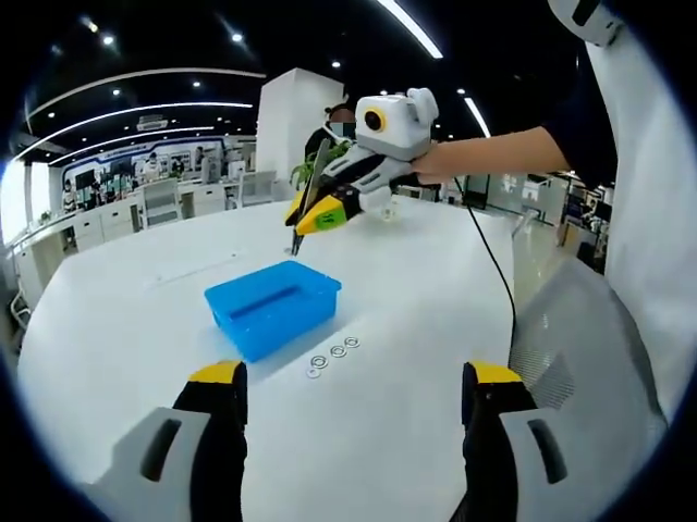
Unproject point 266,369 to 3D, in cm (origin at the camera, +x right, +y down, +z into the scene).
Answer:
(-9.9, 12.3, 22.9)

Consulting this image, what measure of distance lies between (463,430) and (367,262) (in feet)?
1.344

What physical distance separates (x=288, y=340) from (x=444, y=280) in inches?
13.86

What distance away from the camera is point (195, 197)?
6.722 feet

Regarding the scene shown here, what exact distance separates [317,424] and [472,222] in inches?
49.66

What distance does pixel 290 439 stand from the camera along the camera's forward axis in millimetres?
153

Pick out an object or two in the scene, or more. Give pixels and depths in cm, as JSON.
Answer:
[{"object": "washers", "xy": [333, 353], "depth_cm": 26.6}]

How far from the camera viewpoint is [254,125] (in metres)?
4.648

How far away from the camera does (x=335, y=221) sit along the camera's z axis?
0.700 ft

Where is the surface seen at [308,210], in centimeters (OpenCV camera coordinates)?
(-4.3, -4.9, 21.5)

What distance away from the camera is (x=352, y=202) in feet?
0.688

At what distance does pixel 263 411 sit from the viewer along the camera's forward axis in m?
0.176

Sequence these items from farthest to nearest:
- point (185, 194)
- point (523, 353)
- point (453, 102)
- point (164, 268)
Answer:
point (453, 102) > point (185, 194) > point (164, 268) > point (523, 353)

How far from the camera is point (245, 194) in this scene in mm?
2352

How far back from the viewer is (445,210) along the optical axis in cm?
144.0

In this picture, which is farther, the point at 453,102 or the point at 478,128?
the point at 478,128

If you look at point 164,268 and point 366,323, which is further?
point 164,268

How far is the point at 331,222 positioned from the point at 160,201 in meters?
2.529
